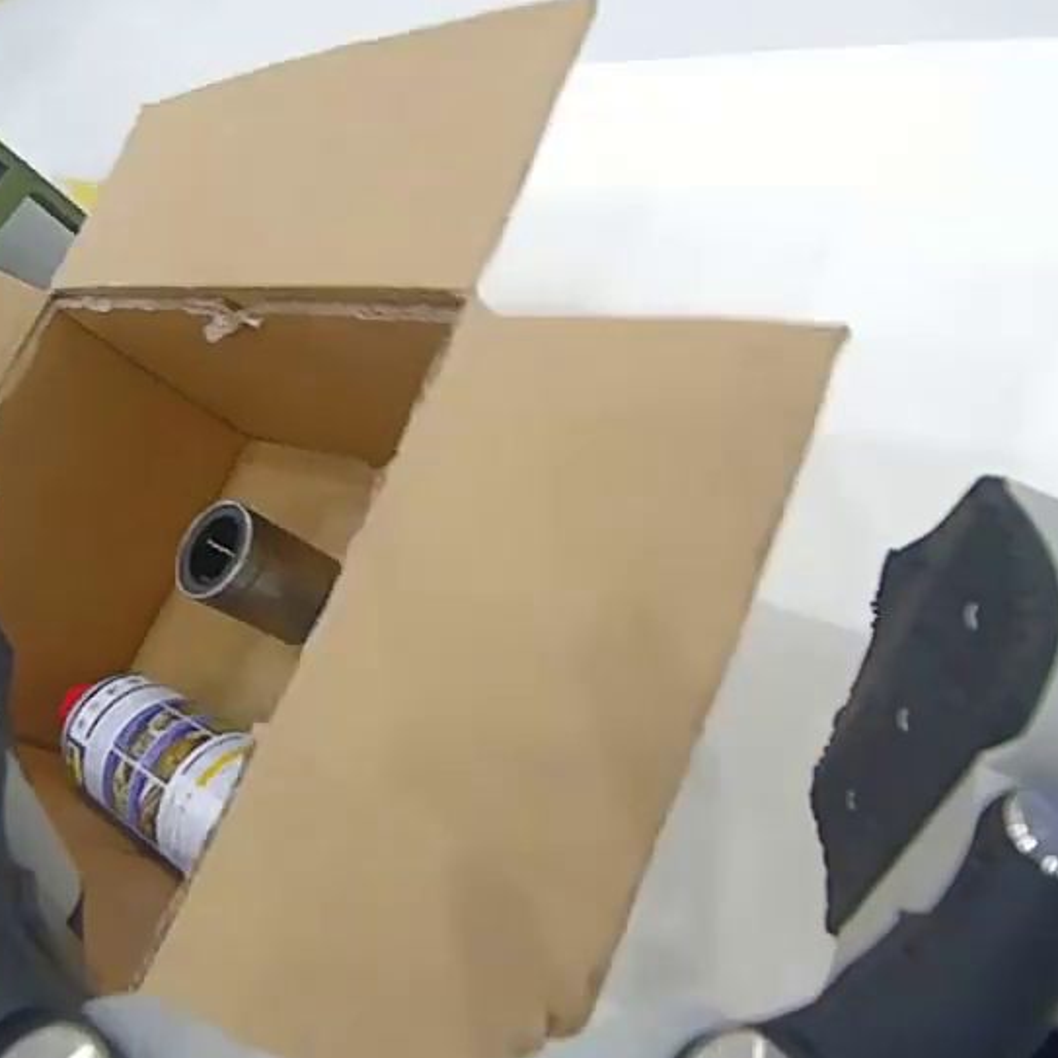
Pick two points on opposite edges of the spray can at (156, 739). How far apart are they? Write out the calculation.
Real size ≈ 6.1 cm
Opposite edges: (111, 816), (182, 696)
Size in the image = √((182 − 111)² + (816 − 696)²) = 139 px
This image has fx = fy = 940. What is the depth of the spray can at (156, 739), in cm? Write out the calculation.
Distance from the camera = focal length × real size ÷ size in the image = 940 × 6.1 ÷ 139 = 41.3 cm
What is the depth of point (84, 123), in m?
3.12
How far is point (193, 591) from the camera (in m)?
0.44
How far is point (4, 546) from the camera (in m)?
0.50
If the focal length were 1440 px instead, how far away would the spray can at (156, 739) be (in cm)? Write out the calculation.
Distance from the camera = focal length × real size ÷ size in the image = 1440 × 6.1 ÷ 139 = 63.2 cm
